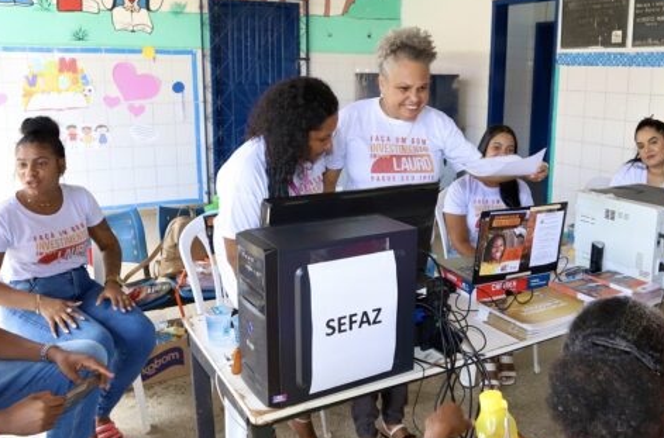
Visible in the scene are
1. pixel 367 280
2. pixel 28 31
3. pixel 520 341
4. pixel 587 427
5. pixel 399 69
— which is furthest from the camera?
pixel 28 31

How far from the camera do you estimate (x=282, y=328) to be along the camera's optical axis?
1387 millimetres

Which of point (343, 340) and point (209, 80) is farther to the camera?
point (209, 80)

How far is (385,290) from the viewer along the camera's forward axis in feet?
4.79

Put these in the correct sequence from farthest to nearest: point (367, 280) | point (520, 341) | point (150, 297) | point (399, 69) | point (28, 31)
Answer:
point (28, 31)
point (150, 297)
point (399, 69)
point (520, 341)
point (367, 280)

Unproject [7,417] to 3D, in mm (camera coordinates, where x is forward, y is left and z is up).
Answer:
(1681, 787, -486)

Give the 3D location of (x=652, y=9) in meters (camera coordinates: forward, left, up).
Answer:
(3.98, -2.15, 1.41)

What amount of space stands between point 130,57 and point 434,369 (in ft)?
16.3

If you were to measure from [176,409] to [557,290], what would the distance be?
177 centimetres

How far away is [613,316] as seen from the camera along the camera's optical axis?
1.02m

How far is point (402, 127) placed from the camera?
8.13ft

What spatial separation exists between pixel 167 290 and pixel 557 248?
67.8 inches

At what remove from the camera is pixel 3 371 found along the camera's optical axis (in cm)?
206

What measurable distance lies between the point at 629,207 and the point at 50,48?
500cm

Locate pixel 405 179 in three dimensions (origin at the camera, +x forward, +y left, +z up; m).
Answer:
(2.49, -0.30, 0.16)

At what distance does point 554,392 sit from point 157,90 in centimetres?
550

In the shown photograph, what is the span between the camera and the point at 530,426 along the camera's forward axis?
267 centimetres

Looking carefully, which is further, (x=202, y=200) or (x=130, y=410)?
(x=202, y=200)

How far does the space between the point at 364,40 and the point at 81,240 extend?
4.54m

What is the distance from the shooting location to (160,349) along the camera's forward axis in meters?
3.07

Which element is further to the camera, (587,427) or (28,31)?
(28,31)

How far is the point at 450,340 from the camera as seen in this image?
1.73 metres

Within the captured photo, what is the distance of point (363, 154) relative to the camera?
97.3 inches
